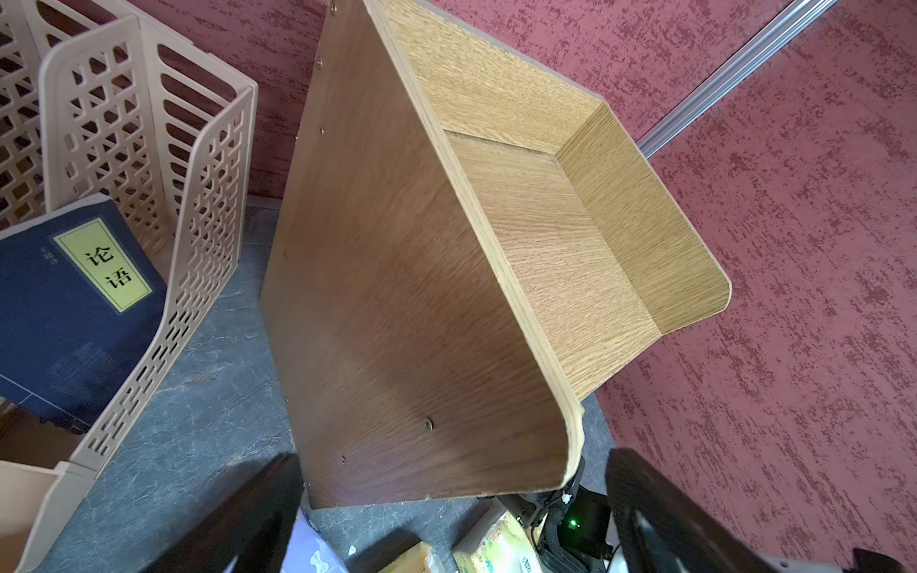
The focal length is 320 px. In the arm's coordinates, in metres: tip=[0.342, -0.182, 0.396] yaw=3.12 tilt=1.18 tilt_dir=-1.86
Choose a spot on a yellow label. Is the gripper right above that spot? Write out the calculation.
Yellow label: pixel (87, 243)
Spot straight below the gripper: (270, 516)
Error right in the picture ≈ -0.207 m
Error up in the picture ≈ 0.164 m
Picture right, in the arm's axes = (cos(yaw), sin(yaw)) = (cos(3.12), sin(3.12)) = (-1.000, 0.022)
Picture up, in the arm's axes = (-sin(yaw), cos(yaw)) = (-0.022, -1.000)
Move = error right × picture right + error up × picture up = -0.207 × (-1.000, 0.022) + 0.164 × (-0.022, -1.000) = (0.203, -0.169) m
Target = tip + move = (0.342, -0.182) + (0.203, -0.169) = (0.545, -0.351) m
Length of the move = √(0.203² + (-0.169)²) = 0.264 m
Lined up (within 0.02 m)? 0.264 ≥ 0.02, so no
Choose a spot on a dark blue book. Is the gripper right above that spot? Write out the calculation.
Dark blue book: pixel (81, 281)
Spot straight below the gripper: (270, 516)
Error right in the picture ≈ -0.206 m
Error up in the picture ≈ 0.146 m
Picture right, in the arm's axes = (cos(yaw), sin(yaw)) = (cos(3.12), sin(3.12)) = (-1.000, 0.022)
Picture up, in the arm's axes = (-sin(yaw), cos(yaw)) = (-0.022, -1.000)
Move = error right × picture right + error up × picture up = -0.206 × (-1.000, 0.022) + 0.146 × (-0.022, -1.000) = (0.203, -0.151) m
Target = tip + move = (0.342, -0.182) + (0.203, -0.151) = (0.545, -0.333) m
Length of the move = √(0.203² + (-0.151)²) = 0.253 m
Lined up (within 0.02 m)? 0.253 ≥ 0.02, so no
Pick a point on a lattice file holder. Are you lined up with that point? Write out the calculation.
Lattice file holder: pixel (148, 110)
Spot straight below the gripper: (270, 516)
Error right in the picture ≈ -0.209 m
Error up in the picture ≈ 0.270 m
Picture right, in the arm's axes = (cos(yaw), sin(yaw)) = (cos(3.12), sin(3.12)) = (-1.000, 0.022)
Picture up, in the arm's axes = (-sin(yaw), cos(yaw)) = (-0.022, -1.000)
Move = error right × picture right + error up × picture up = -0.209 × (-1.000, 0.022) + 0.270 × (-0.022, -1.000) = (0.203, -0.275) m
Target = tip + move = (0.342, -0.182) + (0.203, -0.275) = (0.545, -0.457) m
Length of the move = √(0.203² + (-0.275)²) = 0.342 m
Lined up (within 0.02 m)? 0.342 ≥ 0.02, so no
